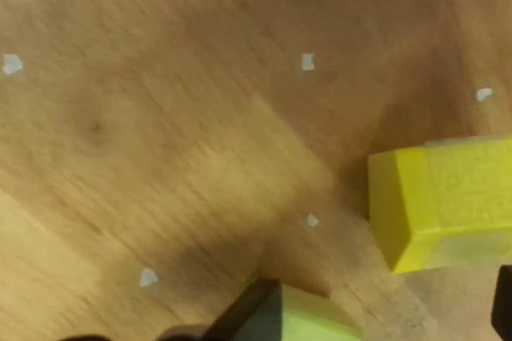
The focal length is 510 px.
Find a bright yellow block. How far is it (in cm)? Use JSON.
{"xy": [457, 210], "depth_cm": 13.8}
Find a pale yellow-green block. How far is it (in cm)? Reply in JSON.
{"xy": [319, 332], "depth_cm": 15.5}
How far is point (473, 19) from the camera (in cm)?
15.6
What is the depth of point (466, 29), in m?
0.156
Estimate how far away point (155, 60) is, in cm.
14.4
